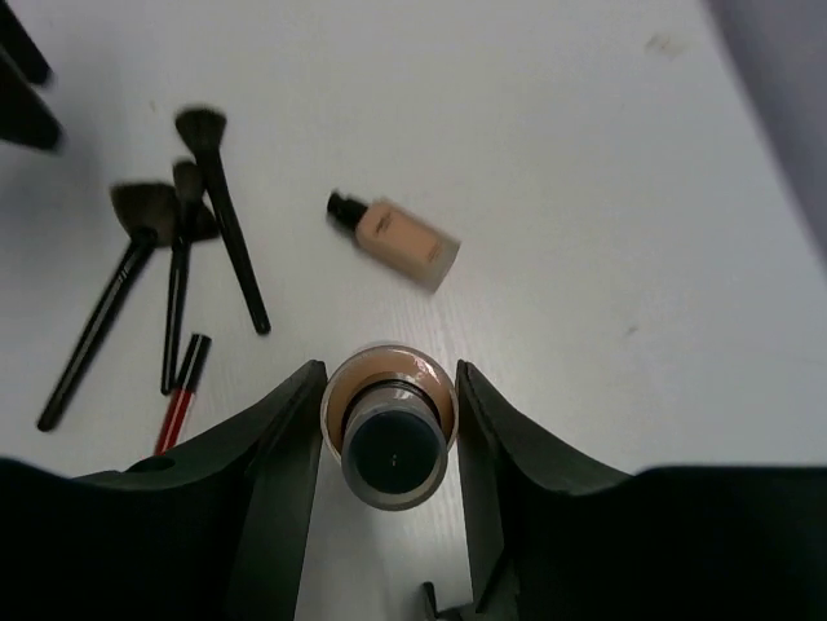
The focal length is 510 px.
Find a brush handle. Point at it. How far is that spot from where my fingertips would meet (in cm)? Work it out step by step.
Where the fingertips would meet: pixel (392, 374), depth ≈ 14.9 cm
Brush handle: pixel (138, 251), depth ≈ 35.5 cm
Forward = object depth − fingertip depth = 35.5 − 14.9 = 20.6 cm
Right of the fingertips ≈ -18.8 cm
Down from the fingertips ≈ -6.4 cm
Straight-line distance = √(forward² + right² + down²) = √(20.6² + (-18.8)² + (-6.4)²) = 28.6 cm
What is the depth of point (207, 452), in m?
0.082
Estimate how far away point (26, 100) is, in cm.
21.8
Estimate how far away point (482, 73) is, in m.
0.426
